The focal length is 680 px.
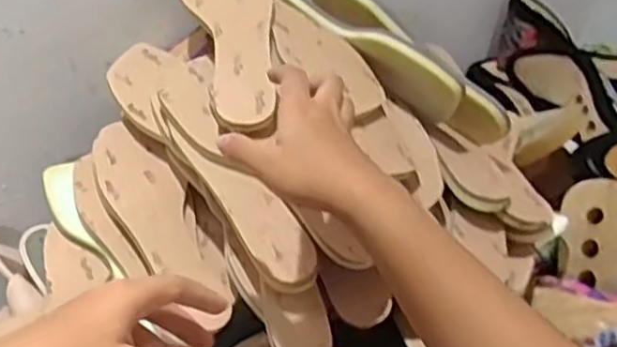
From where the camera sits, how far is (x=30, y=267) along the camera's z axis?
2.081ft

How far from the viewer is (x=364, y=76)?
0.65 m

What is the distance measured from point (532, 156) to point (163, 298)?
0.56m

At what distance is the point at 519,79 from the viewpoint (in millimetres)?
1050

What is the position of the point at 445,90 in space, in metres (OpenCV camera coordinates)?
(0.113, -0.068, 0.634)

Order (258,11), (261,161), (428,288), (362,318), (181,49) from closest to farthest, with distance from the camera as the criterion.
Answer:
(428,288)
(261,161)
(362,318)
(258,11)
(181,49)

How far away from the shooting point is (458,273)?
39.0cm

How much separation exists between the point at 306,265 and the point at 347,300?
0.191 ft

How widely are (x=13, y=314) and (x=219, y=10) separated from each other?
351 mm

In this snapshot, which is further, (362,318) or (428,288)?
(362,318)

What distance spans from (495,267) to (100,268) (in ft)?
1.14

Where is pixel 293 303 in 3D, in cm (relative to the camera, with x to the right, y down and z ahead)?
(-1.4, 10.8, 56.3)

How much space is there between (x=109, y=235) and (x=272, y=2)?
0.878 ft

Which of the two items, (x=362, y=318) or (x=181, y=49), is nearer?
(x=362, y=318)

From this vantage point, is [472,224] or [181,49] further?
[181,49]

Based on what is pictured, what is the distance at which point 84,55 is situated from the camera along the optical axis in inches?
27.91

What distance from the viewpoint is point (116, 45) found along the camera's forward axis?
0.73 metres

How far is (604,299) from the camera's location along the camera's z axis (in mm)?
646

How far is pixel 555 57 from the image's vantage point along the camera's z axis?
99.5 centimetres

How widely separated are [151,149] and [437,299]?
0.36 metres

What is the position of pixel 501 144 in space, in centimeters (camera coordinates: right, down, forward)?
(19.8, -2.6, 78.7)

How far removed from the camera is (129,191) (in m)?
0.62

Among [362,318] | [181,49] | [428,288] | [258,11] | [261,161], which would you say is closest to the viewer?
[428,288]
